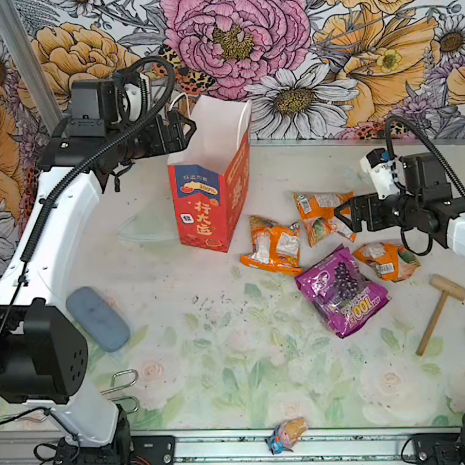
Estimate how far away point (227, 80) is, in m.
1.122
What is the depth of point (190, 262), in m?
1.006
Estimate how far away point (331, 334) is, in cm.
88.8
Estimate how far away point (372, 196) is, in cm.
80.6
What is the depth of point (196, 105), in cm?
93.6
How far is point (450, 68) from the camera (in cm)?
110.2
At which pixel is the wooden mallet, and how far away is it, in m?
(448, 288), 0.942 m
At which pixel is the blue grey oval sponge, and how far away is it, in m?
(112, 333), 0.879 m
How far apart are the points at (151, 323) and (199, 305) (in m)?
0.101
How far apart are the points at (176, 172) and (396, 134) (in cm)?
70.4
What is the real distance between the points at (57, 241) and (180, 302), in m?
0.500
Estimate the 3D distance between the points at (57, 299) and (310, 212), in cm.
64.2
